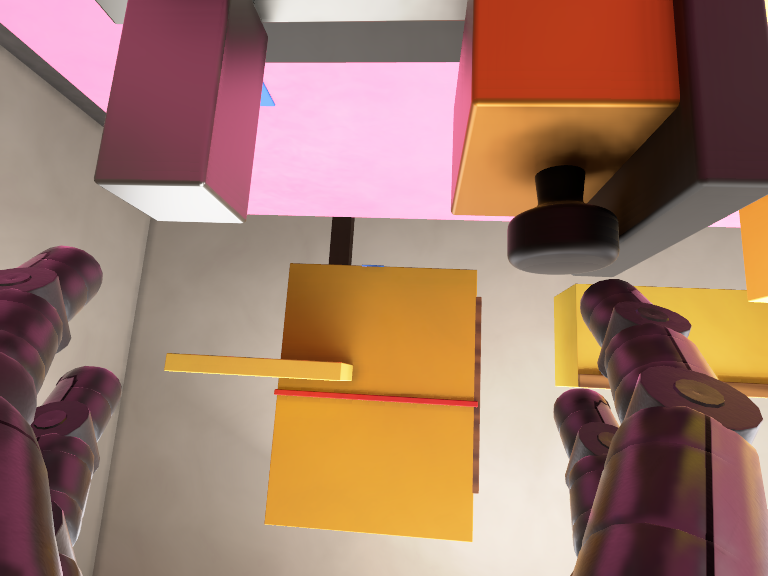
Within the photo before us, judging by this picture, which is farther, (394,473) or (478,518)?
(478,518)

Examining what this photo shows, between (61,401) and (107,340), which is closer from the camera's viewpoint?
(61,401)

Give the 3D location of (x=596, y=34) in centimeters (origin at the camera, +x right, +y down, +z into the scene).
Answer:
(5.8, -6.9, 12.5)

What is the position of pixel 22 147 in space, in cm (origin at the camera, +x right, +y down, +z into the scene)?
(-125.4, -48.7, 158.9)

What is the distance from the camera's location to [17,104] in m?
1.563

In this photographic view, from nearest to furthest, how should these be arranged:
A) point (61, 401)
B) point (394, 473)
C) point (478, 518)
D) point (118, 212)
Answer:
point (61, 401) → point (394, 473) → point (478, 518) → point (118, 212)

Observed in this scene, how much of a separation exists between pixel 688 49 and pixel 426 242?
2.097 m

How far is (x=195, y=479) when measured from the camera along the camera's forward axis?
2069 mm

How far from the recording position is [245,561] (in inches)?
78.14

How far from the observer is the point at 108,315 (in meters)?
2.058

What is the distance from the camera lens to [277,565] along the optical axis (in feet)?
6.469

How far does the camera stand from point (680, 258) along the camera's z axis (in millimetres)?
2098

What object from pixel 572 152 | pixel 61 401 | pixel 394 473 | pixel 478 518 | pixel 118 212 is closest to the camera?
pixel 61 401

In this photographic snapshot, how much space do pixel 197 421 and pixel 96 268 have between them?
223.8 centimetres

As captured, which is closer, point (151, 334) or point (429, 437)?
point (429, 437)

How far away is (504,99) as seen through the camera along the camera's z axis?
0.407ft

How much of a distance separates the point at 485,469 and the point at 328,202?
5.532ft

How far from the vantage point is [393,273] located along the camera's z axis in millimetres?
1015

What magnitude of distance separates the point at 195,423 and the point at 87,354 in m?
0.546

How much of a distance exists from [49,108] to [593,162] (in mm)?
2115

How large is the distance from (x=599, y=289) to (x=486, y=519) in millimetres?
2101

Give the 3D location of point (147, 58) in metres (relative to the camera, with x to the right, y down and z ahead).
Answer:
(-0.085, -0.082, 0.164)

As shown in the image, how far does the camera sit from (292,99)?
1.372 ft
